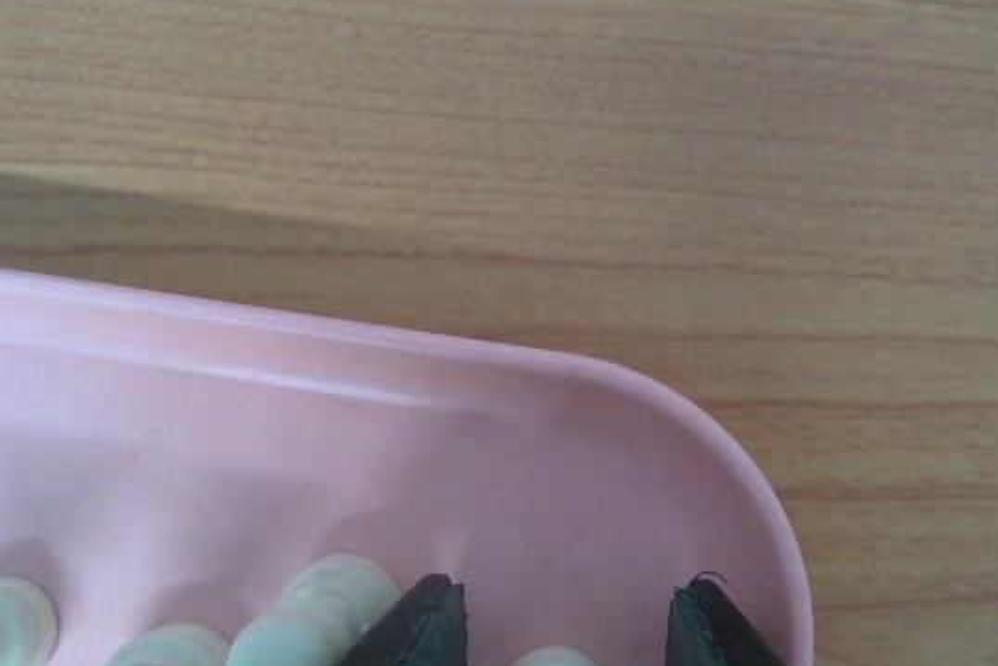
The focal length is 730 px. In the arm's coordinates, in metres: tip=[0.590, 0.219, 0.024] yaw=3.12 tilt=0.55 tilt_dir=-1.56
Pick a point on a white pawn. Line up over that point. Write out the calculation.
White pawn: pixel (334, 600)
Going straight down, the gripper lands at: (573, 613)
Offset right in the image ≈ -0.028 m
Offset up in the image ≈ 0.005 m
Image right, in the arm's axes = (cos(yaw), sin(yaw)) = (cos(3.12), sin(3.12)) = (-1.000, 0.022)
Image up, in the arm's axes = (-sin(yaw), cos(yaw)) = (-0.022, -1.000)
Move = offset right · image right + offset up · image up = -0.028 · (-1.000, 0.022) + 0.005 · (-0.022, -1.000) = (0.028, -0.006) m
New position = tip + move = (0.590, 0.219) + (0.028, -0.006) = (0.618, 0.213) m
Length of the move = √(0.028² + (-0.006)²) = 0.029 m
Lined up to begin with (within 0.02 m)? 0.029 ≥ 0.02, so no
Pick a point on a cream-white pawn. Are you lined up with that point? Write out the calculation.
Cream-white pawn: pixel (13, 618)
Going straight down, the gripper lands at: (573, 613)
Offset right in the image ≈ -0.073 m
Offset up in the image ≈ 0.000 m
Image right, in the arm's axes = (cos(yaw), sin(yaw)) = (cos(3.12), sin(3.12)) = (-1.000, 0.022)
Image up, in the arm's axes = (-sin(yaw), cos(yaw)) = (-0.022, -1.000)
Move = offset right · image right + offset up · image up = -0.073 · (-1.000, 0.022) + 0.000 · (-0.022, -1.000) = (0.073, -0.002) m
New position = tip + move = (0.590, 0.219) + (0.073, -0.002) = (0.663, 0.217) m
Length of the move = √(0.073² + (-0.002)²) = 0.073 m
Lined up (within 0.02 m)? 0.073 ≥ 0.02, so no
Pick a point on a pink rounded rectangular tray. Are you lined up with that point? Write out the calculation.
Pink rounded rectangular tray: pixel (175, 451)
Going straight down, the gripper lands at: (573, 613)
Offset right in the image ≈ -0.055 m
Offset up in the image ≈ 0.022 m
Image right, in the arm's axes = (cos(yaw), sin(yaw)) = (cos(3.12), sin(3.12)) = (-1.000, 0.022)
Image up, in the arm's axes = (-sin(yaw), cos(yaw)) = (-0.022, -1.000)
Move = offset right · image right + offset up · image up = -0.055 · (-1.000, 0.022) + 0.022 · (-0.022, -1.000) = (0.055, -0.023) m
New position = tip + move = (0.590, 0.219) + (0.055, -0.023) = (0.645, 0.196) m
Length of the move = √(0.055² + (-0.023)²) = 0.060 m
Lined up (within 0.02 m)? 0.060 ≥ 0.02, so no
